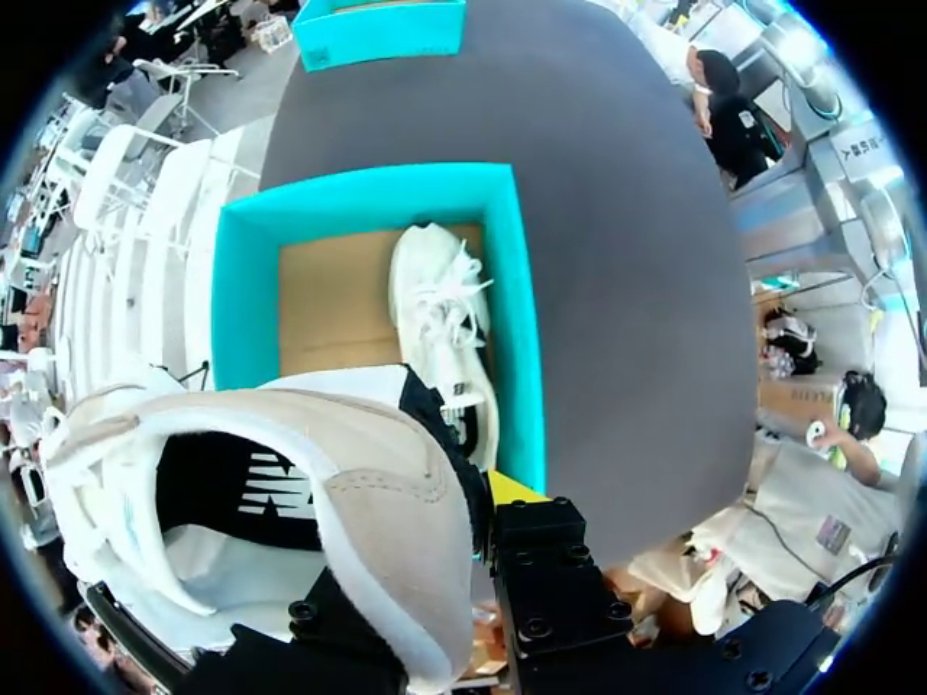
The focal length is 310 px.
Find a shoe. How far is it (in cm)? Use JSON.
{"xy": [439, 310], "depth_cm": 29.3}
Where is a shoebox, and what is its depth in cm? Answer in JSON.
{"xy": [304, 249], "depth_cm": 35.5}
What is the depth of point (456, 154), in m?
0.384
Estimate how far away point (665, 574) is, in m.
0.882
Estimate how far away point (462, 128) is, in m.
0.385
